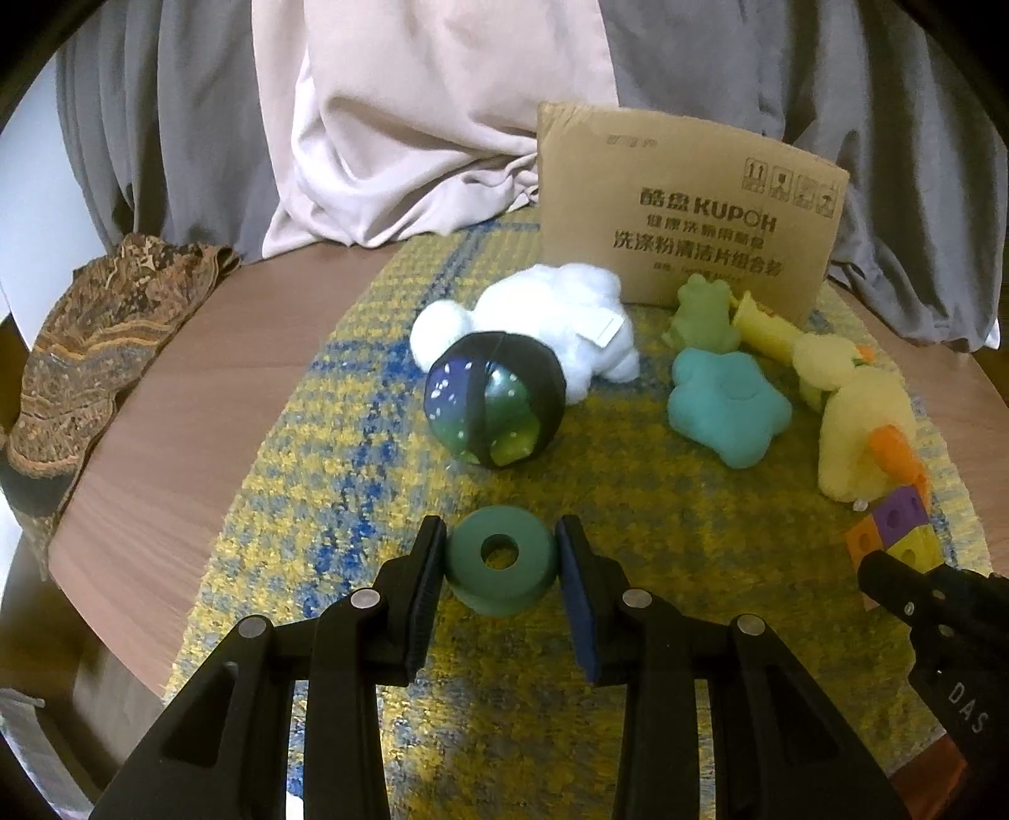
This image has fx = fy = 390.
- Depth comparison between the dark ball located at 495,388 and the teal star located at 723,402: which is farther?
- the teal star
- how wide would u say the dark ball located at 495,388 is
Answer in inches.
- ~2.4 in
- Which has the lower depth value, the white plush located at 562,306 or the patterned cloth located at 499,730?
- the patterned cloth
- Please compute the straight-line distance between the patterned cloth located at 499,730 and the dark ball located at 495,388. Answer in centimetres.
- ~12.8 cm
